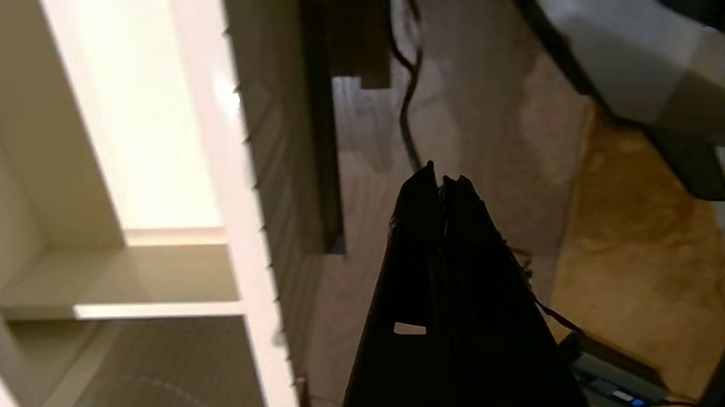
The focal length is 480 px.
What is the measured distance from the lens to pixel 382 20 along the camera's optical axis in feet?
1.898

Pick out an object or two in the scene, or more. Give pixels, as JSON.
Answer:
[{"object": "power strip", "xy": [615, 391]}]

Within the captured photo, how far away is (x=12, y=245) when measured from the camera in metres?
0.331

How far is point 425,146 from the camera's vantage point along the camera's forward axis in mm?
683

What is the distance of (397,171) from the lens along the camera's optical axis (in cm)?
66.9

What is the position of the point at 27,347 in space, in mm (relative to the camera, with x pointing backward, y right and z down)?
(-311, -211, 91)

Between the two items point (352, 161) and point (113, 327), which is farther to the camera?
point (352, 161)

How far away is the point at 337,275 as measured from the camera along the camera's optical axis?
778 millimetres

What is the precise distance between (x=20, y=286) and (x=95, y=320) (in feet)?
0.169

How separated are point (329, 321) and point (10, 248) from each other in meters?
0.541

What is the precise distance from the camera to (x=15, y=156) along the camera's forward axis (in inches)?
13.01

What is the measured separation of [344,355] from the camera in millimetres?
854

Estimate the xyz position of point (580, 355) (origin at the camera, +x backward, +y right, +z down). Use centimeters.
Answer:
(-82.7, 39.0, 27.2)

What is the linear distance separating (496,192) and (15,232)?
1.904 feet

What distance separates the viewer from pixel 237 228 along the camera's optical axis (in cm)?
21.2
